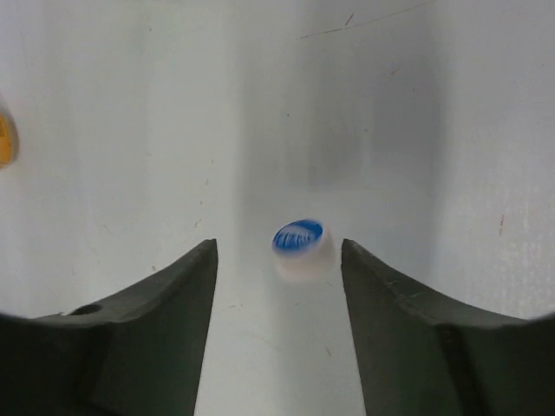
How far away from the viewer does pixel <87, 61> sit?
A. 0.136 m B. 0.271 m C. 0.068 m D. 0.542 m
B
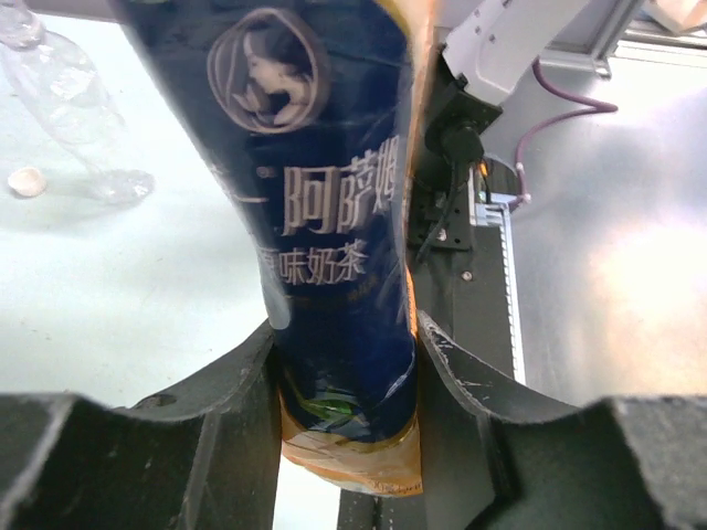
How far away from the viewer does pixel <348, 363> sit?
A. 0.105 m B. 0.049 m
A
